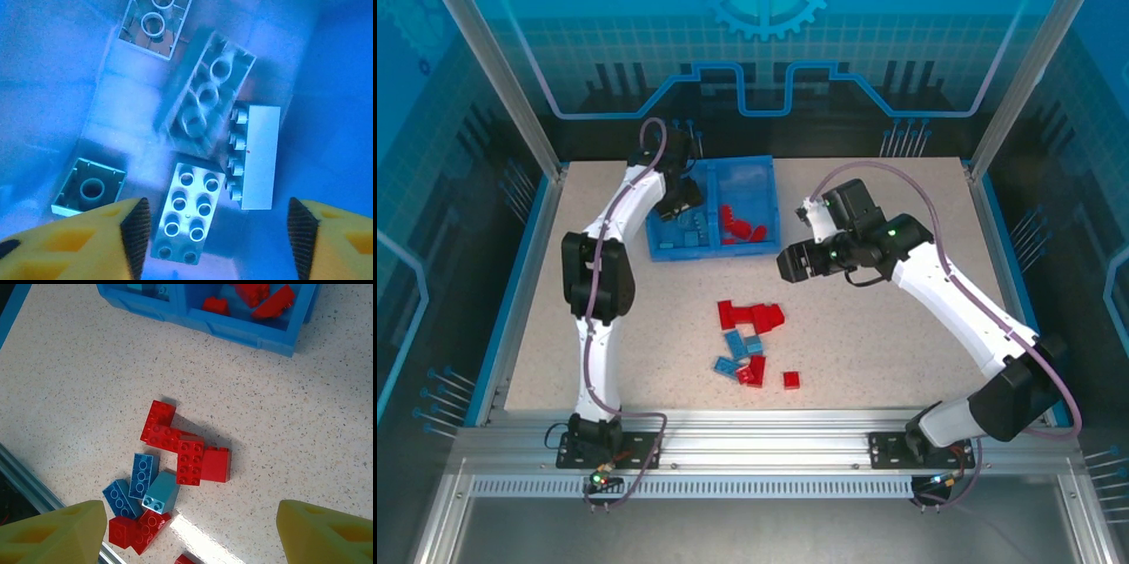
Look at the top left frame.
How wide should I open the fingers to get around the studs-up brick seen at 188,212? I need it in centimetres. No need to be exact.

3cm

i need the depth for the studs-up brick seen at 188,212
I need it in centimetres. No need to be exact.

17cm

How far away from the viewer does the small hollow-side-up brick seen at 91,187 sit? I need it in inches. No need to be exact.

6in

